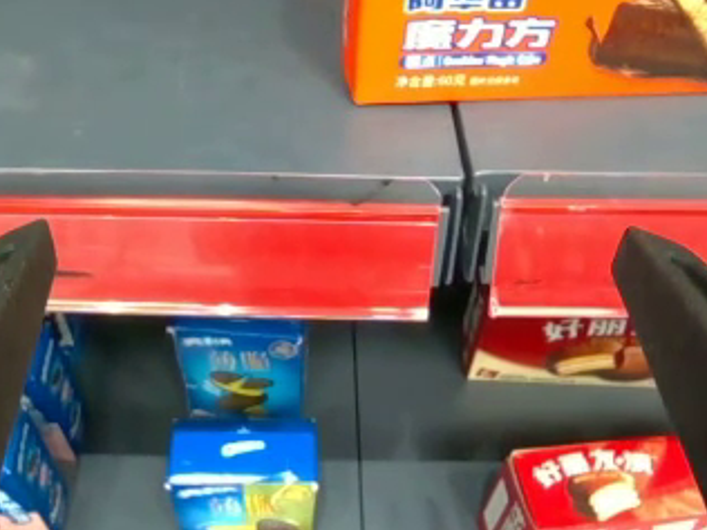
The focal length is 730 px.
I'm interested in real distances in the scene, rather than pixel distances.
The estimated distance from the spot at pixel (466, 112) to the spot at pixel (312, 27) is 7.7 centimetres.
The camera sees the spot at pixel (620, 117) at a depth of 26.0 centimetres.
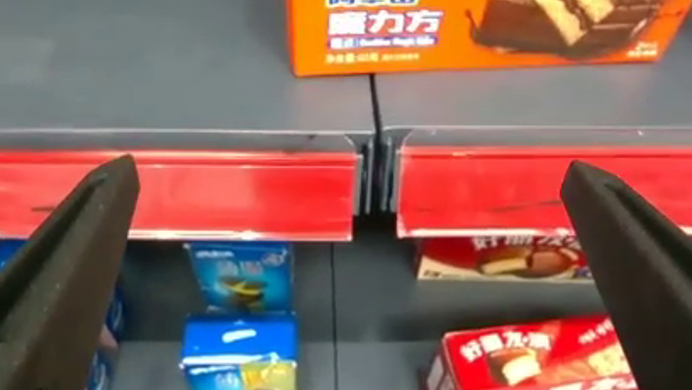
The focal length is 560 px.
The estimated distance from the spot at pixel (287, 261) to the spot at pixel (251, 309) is 9.9 centimetres.
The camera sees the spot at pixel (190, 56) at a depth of 26.5 centimetres.
